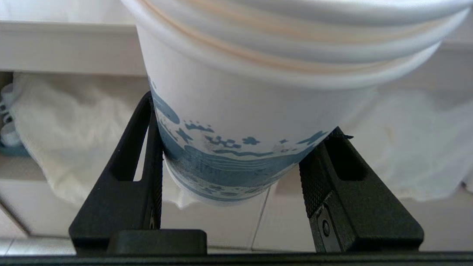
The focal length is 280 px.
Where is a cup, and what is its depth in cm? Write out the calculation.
Location: (3, 106)
Edge pixels: (1, 114), (11, 83)
Size in the image = √((11 − 1)² + (114 − 83)²) = 33 px
Actual size ≈ 9.9 cm
Distance from the camera = focal length × actual size / size in the image = 280 × 9.9 / 33 = 84.0 cm
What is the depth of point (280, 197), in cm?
78.5
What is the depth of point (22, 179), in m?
0.805
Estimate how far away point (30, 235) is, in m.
1.034
